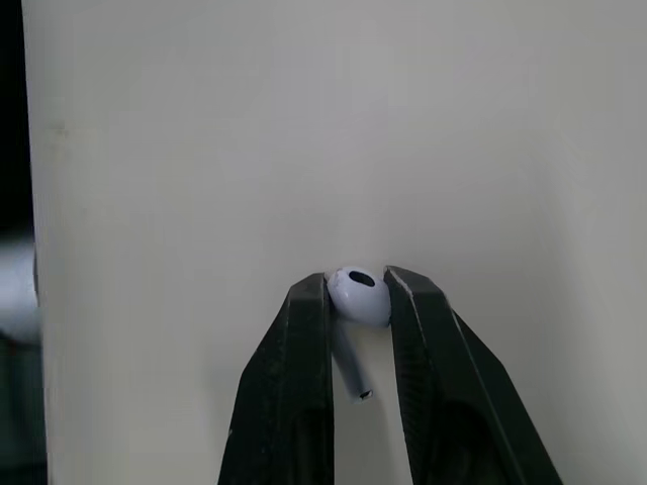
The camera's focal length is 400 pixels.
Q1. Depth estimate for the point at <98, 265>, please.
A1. 10.7 cm

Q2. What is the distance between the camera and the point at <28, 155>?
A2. 11.0 cm

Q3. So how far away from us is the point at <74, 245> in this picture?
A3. 10.8 cm

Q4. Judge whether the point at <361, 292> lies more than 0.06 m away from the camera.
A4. Yes

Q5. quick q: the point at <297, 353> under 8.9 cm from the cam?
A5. Yes

